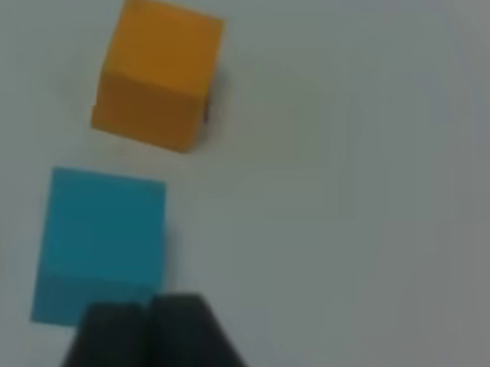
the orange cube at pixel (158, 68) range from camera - 40.2 centimeters
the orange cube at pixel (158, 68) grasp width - 4.0 centimeters
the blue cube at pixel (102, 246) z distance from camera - 35.5 centimeters
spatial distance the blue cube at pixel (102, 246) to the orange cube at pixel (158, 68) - 7.7 centimeters
